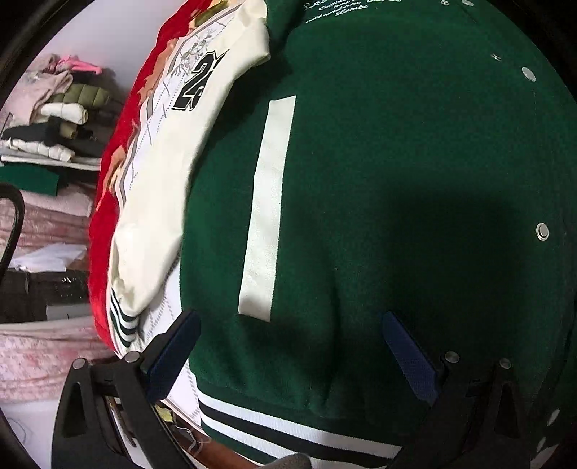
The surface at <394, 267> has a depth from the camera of 4.1 inches.
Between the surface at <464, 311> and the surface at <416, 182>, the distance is 2.9 inches.
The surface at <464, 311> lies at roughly 3.3 inches from the camera.
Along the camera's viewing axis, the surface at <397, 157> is 4.2 inches out.
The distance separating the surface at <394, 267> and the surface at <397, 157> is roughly 2.4 inches.
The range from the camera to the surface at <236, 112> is 6.4 inches.
